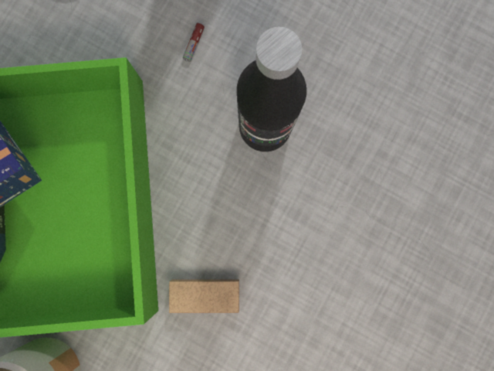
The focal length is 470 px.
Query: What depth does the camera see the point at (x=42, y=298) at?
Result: 0.519 meters
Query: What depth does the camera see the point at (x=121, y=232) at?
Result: 0.526 meters
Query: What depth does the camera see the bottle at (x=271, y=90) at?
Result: 0.352 meters
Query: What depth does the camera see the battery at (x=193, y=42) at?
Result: 0.539 meters
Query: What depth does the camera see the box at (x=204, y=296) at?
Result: 0.501 meters
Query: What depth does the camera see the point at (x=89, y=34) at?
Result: 0.550 meters
